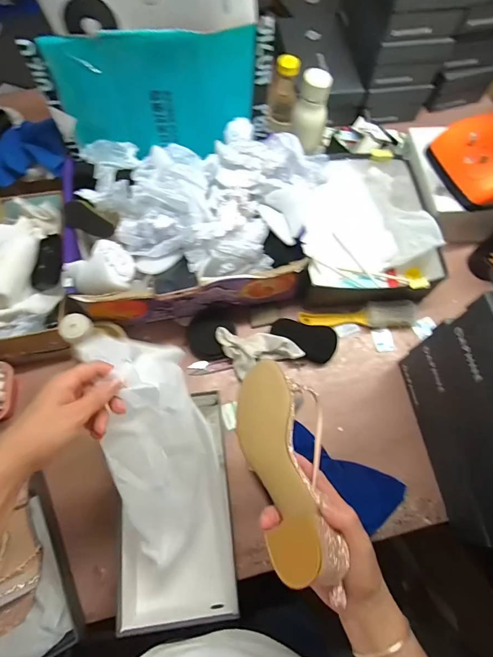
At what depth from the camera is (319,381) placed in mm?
683

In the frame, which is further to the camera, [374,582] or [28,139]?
[28,139]

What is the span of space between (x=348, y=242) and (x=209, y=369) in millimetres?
395

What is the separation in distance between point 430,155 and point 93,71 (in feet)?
2.053

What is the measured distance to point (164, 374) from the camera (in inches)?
17.58

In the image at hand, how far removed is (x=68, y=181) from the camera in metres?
0.659

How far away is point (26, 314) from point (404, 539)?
1.169 metres

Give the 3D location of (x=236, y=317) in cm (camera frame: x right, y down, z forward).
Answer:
(-2.0, -2.2, 74.2)

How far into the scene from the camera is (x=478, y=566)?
0.861 metres

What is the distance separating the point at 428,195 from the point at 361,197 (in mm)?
123

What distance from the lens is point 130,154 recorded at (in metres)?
0.664

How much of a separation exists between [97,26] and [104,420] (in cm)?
52.9

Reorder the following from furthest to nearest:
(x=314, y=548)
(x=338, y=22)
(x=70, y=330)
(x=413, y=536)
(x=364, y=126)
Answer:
1. (x=413, y=536)
2. (x=338, y=22)
3. (x=364, y=126)
4. (x=70, y=330)
5. (x=314, y=548)

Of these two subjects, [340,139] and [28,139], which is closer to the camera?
[28,139]

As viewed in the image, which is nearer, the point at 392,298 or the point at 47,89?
the point at 47,89

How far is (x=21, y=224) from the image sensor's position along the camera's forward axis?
0.615m

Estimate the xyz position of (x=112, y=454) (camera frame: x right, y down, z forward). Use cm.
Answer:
(-16.2, 15.3, 45.0)

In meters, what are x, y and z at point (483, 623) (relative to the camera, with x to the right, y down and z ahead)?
(0.573, 0.713, 0.894)

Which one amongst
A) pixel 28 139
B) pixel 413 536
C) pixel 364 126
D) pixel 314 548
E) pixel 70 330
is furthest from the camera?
pixel 413 536

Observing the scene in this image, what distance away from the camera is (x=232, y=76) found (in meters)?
0.583

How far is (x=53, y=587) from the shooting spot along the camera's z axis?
1.746 feet

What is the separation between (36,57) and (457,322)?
0.705 metres

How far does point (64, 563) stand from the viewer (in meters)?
0.548
